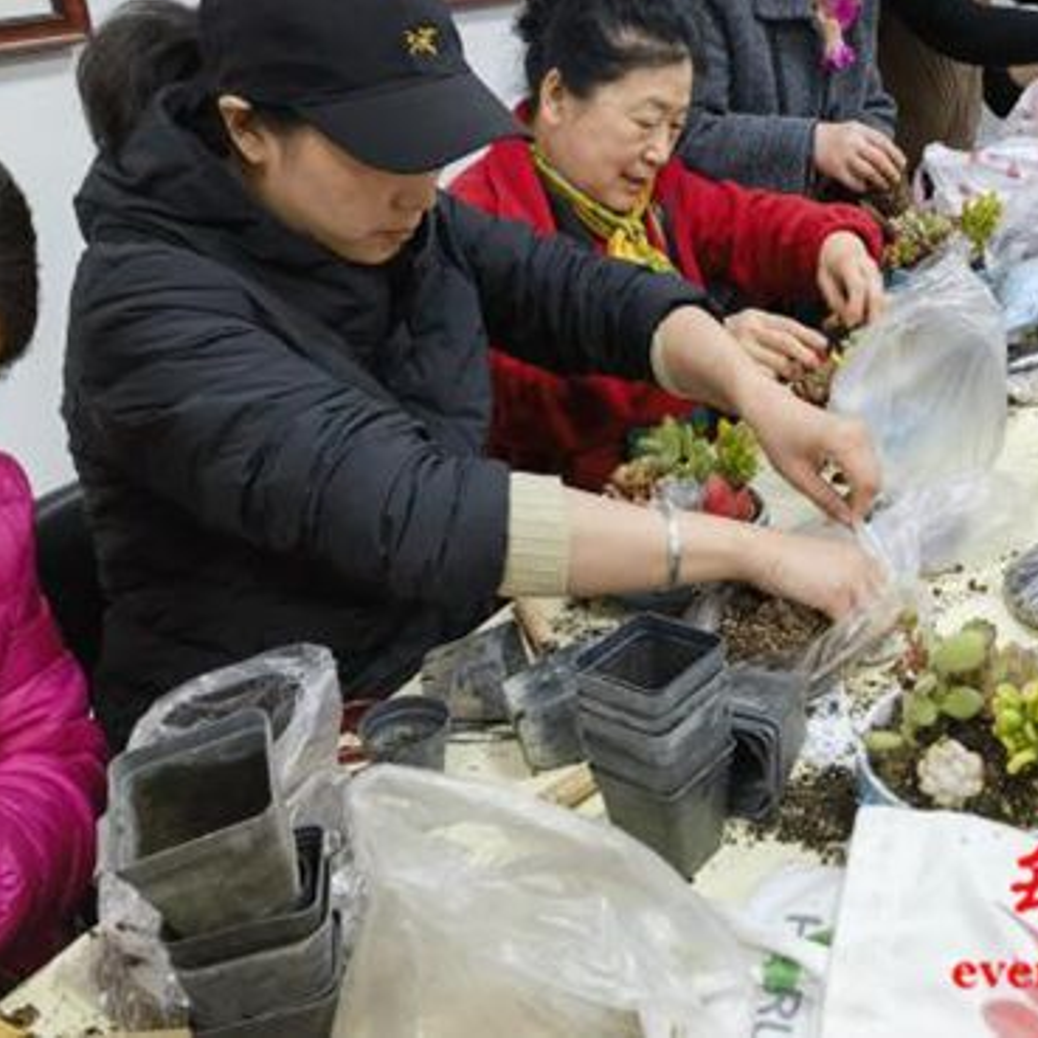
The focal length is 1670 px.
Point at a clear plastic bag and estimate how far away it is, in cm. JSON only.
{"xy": [296, 786], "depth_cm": 105.6}
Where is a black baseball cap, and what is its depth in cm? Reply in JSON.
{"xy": [347, 40], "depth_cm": 120.2}
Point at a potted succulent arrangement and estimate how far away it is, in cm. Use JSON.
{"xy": [1005, 741], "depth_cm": 108.9}
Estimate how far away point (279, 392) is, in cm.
121.0
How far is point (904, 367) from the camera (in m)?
1.589
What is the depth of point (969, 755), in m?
1.086
